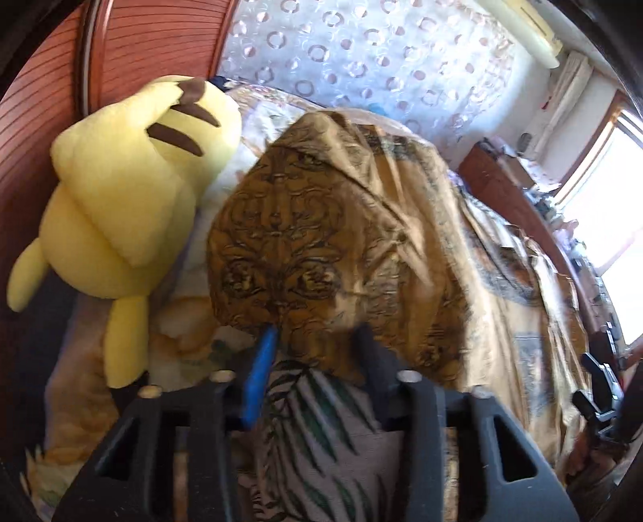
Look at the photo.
Tell me the distance from the viewpoint to the yellow plush toy seen at (121, 201). Use a full sentence. Answer: From the viewpoint of this photo, the yellow plush toy seen at (121, 201) is 164mm away.
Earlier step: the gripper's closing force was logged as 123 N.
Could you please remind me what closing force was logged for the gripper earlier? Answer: The logged closing force was 123 N.
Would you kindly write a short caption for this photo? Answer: A robot gripper reaches toward a rumpled patterned blanket on a bed beside a yellow plush toy.
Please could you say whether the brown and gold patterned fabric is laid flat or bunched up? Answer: It is bunched up and rumpled.
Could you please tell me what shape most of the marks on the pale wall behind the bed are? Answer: Round, like circles
